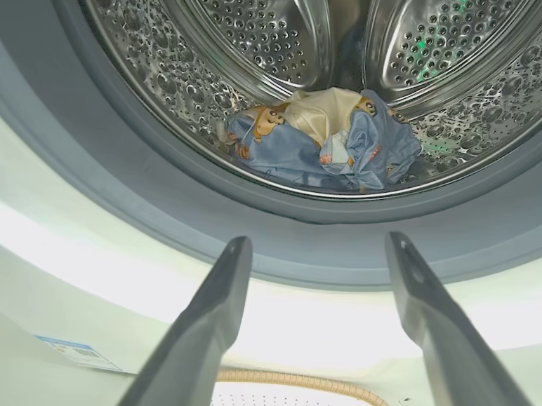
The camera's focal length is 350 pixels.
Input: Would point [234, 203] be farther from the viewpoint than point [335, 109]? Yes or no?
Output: no
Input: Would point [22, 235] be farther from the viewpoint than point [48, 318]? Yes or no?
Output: no
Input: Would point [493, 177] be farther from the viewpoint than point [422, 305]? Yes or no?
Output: yes
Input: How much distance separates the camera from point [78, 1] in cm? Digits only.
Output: 17.9
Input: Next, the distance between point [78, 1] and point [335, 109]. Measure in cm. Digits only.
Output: 20.3
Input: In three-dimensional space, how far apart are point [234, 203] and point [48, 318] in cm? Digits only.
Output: 23.2
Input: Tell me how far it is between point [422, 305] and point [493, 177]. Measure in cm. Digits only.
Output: 16.0
